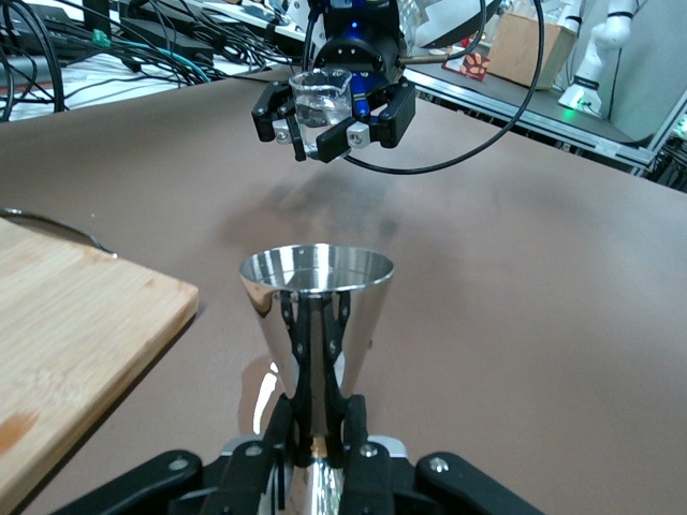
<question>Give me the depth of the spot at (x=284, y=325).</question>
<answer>11.0 centimeters</answer>
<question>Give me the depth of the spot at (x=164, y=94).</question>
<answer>61.3 centimeters</answer>
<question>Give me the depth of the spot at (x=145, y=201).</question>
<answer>36.1 centimeters</answer>
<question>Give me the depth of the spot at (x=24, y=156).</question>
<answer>36.6 centimeters</answer>
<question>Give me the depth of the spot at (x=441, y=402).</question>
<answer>26.3 centimeters</answer>
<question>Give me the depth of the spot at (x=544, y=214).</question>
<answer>62.7 centimeters</answer>
